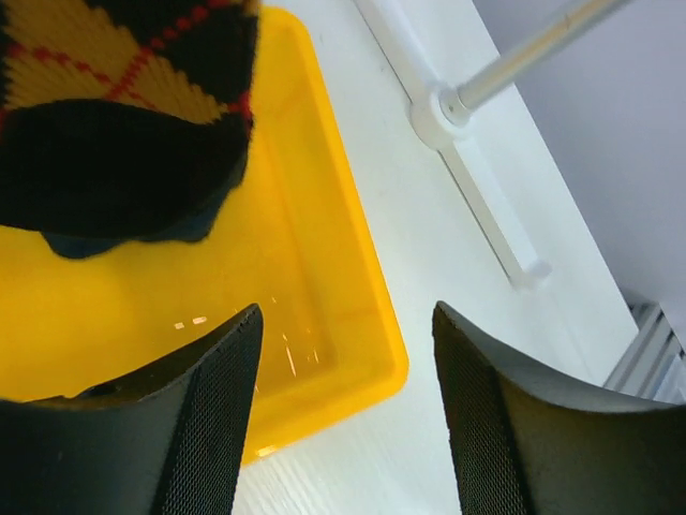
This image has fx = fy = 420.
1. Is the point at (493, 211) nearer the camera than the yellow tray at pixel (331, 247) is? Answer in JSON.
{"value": false}
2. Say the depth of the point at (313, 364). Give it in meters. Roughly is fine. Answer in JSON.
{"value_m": 0.28}
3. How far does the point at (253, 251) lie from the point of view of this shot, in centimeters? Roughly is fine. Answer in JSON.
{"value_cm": 28}
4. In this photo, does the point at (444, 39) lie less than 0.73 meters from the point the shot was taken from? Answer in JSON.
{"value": true}
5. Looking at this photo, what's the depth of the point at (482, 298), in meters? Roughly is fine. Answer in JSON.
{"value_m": 0.38}
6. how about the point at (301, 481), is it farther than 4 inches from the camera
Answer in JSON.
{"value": true}
